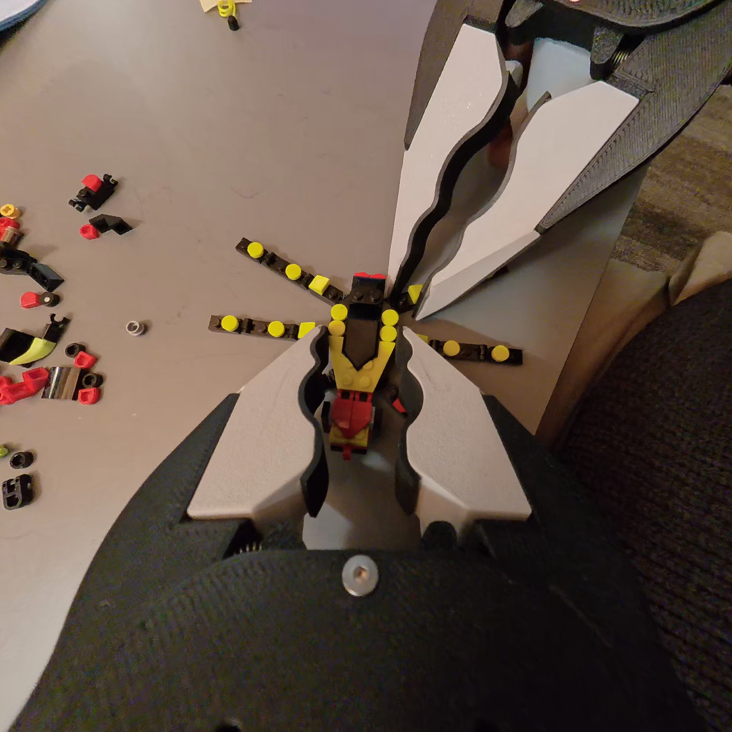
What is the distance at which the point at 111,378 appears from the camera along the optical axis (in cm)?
15.6

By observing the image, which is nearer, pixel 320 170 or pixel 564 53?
pixel 564 53

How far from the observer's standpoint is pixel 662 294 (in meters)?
0.228

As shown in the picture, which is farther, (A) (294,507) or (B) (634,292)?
(B) (634,292)

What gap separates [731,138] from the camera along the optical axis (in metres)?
1.083

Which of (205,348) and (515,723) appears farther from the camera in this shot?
(205,348)

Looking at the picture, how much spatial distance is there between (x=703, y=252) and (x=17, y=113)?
453mm

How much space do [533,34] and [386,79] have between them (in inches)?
5.20

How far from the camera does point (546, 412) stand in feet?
0.532

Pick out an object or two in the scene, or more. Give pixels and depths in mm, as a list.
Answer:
- grey table (237, 138): 191 mm

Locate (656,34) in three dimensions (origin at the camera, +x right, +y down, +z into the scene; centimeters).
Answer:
(8.0, -9.2, 8.5)

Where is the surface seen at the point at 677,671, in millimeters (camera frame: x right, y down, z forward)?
(98, 96, 97)

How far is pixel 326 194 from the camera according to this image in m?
0.183

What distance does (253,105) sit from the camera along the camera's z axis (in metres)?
0.198

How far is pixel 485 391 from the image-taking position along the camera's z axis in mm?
156

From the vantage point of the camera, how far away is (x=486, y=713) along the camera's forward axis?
0.038m

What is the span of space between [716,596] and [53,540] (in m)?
0.257

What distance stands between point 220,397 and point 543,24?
0.630 ft
